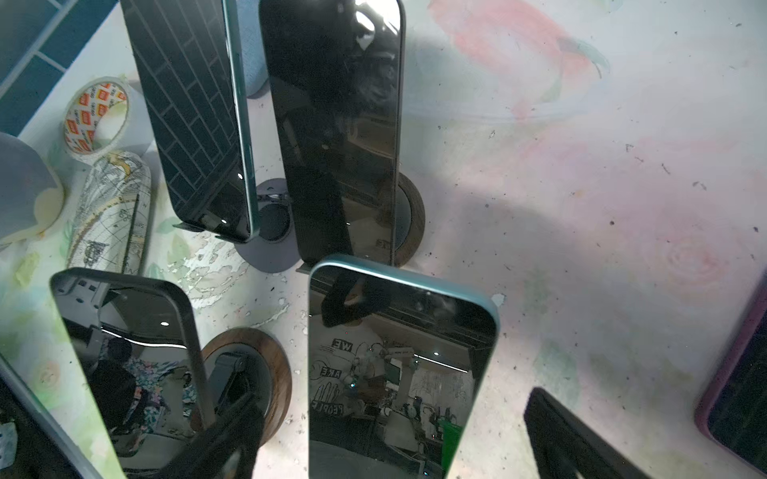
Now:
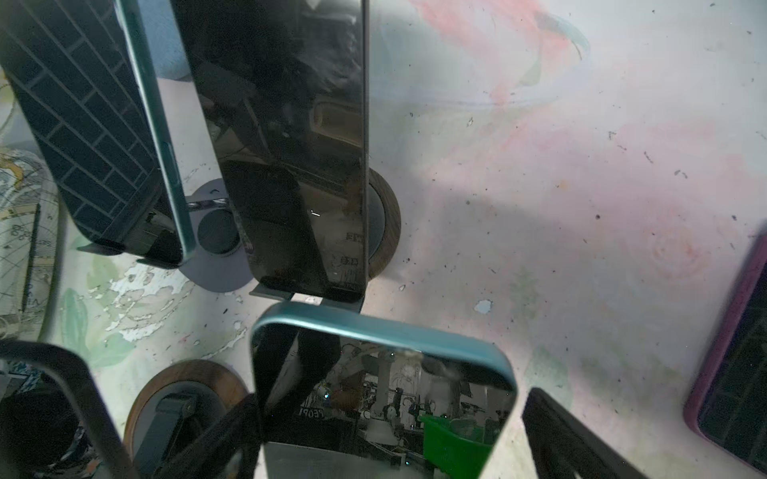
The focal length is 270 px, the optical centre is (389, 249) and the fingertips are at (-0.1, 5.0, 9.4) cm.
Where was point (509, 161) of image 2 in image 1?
[527, 169]
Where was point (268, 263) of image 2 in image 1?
[312, 246]
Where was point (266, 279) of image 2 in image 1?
[310, 259]
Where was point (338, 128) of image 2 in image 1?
[375, 141]
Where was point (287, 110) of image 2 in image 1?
[339, 122]
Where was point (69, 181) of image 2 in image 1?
[170, 152]
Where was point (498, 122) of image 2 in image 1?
[518, 135]
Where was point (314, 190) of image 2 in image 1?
[350, 202]
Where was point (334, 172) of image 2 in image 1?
[369, 184]
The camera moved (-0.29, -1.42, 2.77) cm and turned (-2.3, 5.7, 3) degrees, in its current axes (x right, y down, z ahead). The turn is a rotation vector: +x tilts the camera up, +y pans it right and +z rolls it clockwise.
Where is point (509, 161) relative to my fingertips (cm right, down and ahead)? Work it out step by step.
Match in image 1: (527, 169)
Lens distortion: small, but non-square pixels can throw off triangulation
Depth ≈ 21.1 cm
Right of the camera ≈ 9.4 cm
Down from the camera ≈ -6.5 cm
From the fingertips = (right, down, depth) − fingertips = (9.4, -6.5, 21.1) − (-0.1, 5.0, 9.4) = (9.5, -11.5, 11.7) cm
Is that point where the fingertips would close? no
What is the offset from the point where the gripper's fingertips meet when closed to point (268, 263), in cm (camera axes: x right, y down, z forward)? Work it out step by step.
Match in image 1: (312, 246)
Lens distortion: small
With the camera's turn undone = (312, 246) rotated by (2.3, -5.7, -3) degrees = (282, 240)
Parallax in y = 240 − 263 = -23 px
Pixels from centre = 240 − 249 = -9 px
Depth = (focal length × move down − pixels from centre × move ahead) / parallax = (270 × (-1.42) − (-9) × 2.77) / (-23) = (-383.4 − (-24.93)) / (-23) = -358.47 / (-23) = 15.6 cm
Right of the camera = (x − centre x) × depth / focal length = (268 − 389) × 15.6 / 270 = -7.0 cm
Down from the camera = (y − centre y) × depth / focal length = (263 − 249) × 15.6 / 270 = 0.8 cm
From the fingertips = (right, down, depth) − fingertips = (-7.0, 0.8, 15.6) − (-0.1, 5.0, 9.4) = (-6.9, -4.2, 6.2) cm
Is that point where the fingertips would close? no
